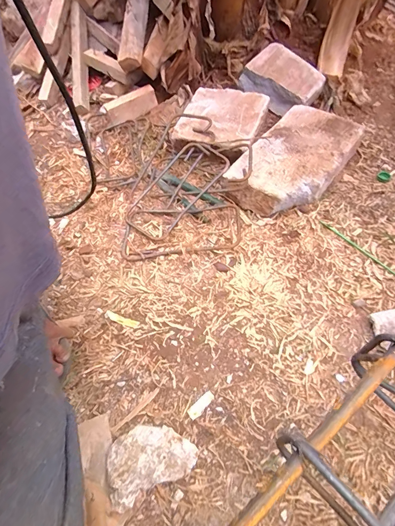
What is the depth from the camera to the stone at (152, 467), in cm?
40.7
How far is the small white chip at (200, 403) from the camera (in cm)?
46.6
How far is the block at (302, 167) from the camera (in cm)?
75.7
